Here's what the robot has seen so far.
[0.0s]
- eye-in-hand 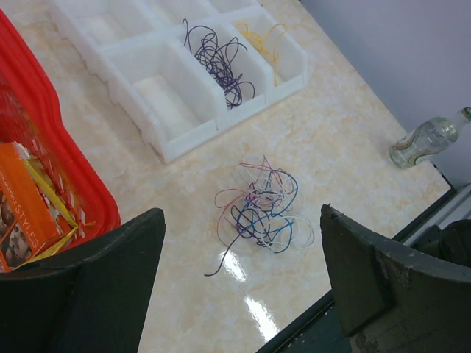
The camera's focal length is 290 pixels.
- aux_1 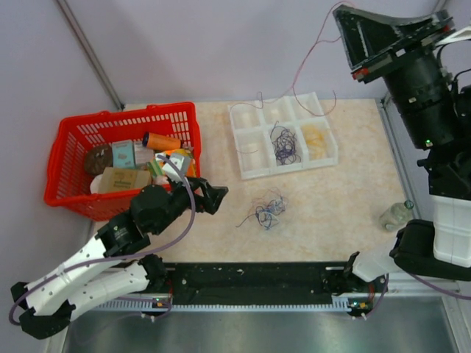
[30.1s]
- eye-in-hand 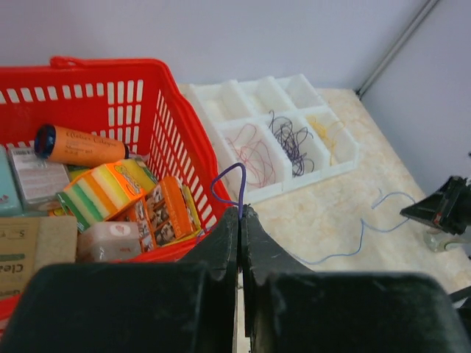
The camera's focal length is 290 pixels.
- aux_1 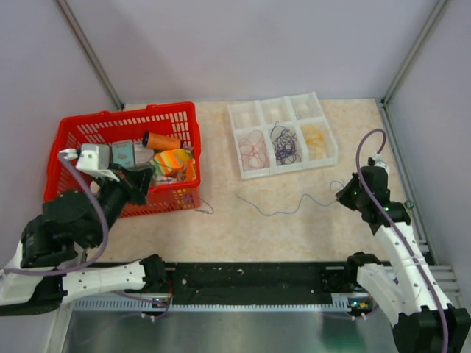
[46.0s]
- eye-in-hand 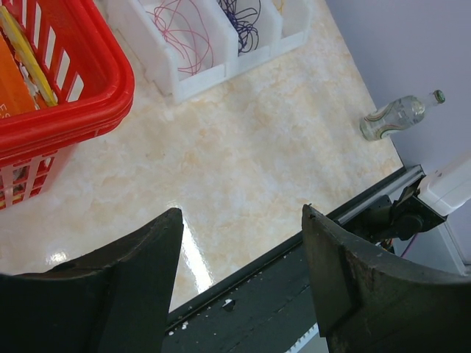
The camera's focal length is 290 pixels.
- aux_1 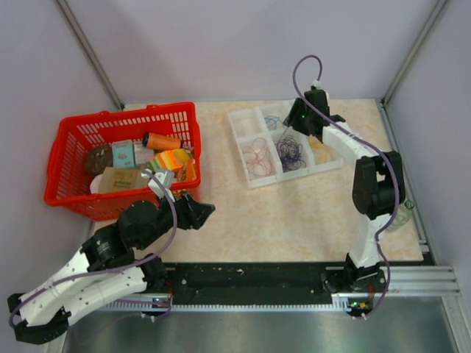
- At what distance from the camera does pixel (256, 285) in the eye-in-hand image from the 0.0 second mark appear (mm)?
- About 417 millimetres.
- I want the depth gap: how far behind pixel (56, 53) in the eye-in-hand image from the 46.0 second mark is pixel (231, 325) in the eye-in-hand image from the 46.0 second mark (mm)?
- It's 210 millimetres farther away.
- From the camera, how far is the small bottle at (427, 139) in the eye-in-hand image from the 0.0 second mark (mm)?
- 561 millimetres from the camera.
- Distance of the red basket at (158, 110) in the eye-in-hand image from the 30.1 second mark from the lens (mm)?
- Around 481 millimetres.
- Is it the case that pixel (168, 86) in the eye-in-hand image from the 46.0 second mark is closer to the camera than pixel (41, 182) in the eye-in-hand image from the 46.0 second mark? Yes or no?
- no
